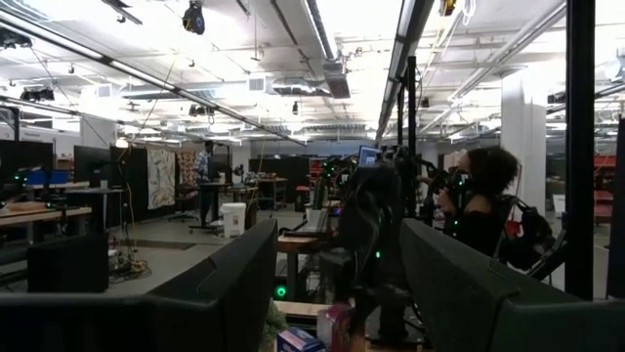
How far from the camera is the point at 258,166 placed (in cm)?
587.7

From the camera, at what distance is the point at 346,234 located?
470mm

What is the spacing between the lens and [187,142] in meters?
5.930

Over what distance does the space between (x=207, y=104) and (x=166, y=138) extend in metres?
1.090

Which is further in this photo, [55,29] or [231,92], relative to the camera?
[231,92]

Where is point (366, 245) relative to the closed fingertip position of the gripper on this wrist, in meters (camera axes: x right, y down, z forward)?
(0.064, 0.077, 0.343)

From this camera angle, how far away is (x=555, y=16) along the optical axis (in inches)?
124.46

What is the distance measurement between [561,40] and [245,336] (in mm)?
5146

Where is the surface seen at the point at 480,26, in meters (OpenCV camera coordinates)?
(1.952, -1.780, 3.676)

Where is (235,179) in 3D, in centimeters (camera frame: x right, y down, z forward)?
(-148.4, 1.4, 595.7)

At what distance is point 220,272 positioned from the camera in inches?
2.62

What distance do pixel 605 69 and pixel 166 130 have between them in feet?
21.599

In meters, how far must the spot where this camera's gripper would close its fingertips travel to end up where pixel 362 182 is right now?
0.424

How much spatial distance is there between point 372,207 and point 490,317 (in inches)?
15.75

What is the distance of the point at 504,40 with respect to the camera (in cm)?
394.3

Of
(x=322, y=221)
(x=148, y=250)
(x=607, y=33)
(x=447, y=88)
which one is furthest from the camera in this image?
(x=447, y=88)

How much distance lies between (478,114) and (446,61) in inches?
55.32

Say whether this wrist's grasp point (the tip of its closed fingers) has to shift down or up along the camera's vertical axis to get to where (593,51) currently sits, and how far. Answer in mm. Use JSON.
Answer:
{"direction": "up", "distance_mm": 264}

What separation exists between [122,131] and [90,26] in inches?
90.49

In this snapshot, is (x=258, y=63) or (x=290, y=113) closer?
(x=258, y=63)

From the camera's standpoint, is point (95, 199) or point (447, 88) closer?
point (95, 199)

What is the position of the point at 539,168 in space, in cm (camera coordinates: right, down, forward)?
(299.2, -13.3, 416.8)

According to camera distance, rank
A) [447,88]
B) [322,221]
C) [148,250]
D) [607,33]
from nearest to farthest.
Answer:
1. [322,221]
2. [607,33]
3. [148,250]
4. [447,88]

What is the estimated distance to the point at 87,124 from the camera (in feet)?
17.194

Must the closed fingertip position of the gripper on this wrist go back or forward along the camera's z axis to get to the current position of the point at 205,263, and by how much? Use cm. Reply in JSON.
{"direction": "back", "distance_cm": 4.0}

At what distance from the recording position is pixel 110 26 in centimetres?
370.0

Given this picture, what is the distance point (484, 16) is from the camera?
11.351 ft
